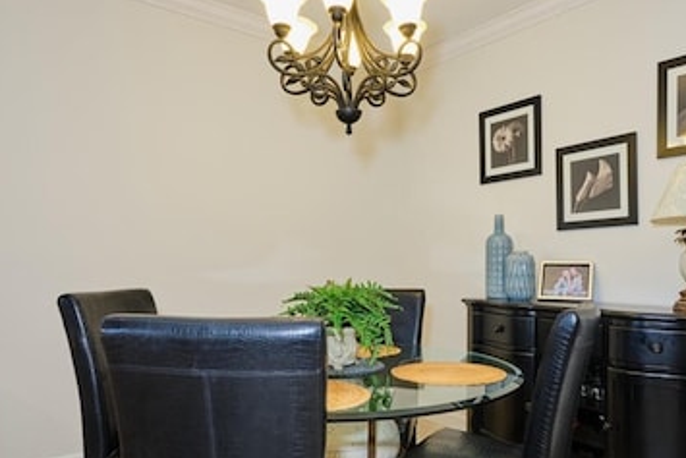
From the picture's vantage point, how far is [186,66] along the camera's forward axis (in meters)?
3.35

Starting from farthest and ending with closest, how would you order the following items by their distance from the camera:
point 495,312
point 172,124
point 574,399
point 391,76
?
point 172,124 > point 495,312 > point 391,76 > point 574,399

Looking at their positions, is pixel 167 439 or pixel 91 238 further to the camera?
pixel 91 238

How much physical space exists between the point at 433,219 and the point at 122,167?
1923 mm

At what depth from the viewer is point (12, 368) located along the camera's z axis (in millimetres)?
2794

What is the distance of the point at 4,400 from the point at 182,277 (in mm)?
1009

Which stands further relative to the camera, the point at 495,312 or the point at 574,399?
the point at 495,312

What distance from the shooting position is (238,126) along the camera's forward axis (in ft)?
11.5

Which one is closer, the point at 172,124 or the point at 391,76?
the point at 391,76

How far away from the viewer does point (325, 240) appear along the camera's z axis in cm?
376

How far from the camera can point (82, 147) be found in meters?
3.02

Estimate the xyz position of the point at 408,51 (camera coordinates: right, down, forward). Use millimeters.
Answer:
(254, -638, 2047)

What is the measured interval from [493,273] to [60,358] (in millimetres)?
2297

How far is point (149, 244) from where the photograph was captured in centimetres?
316

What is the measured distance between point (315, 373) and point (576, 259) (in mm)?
2216

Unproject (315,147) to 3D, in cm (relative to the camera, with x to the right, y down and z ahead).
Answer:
(-15, -53, 377)

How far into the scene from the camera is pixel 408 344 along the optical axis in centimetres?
241

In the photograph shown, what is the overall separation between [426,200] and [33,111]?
2287 millimetres

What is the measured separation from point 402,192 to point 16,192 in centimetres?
230

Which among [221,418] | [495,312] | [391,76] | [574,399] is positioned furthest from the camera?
[495,312]

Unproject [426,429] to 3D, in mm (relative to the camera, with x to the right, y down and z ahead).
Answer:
(550, 1314, 3389)

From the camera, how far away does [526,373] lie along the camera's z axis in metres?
2.57

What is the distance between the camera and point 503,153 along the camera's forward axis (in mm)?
3291
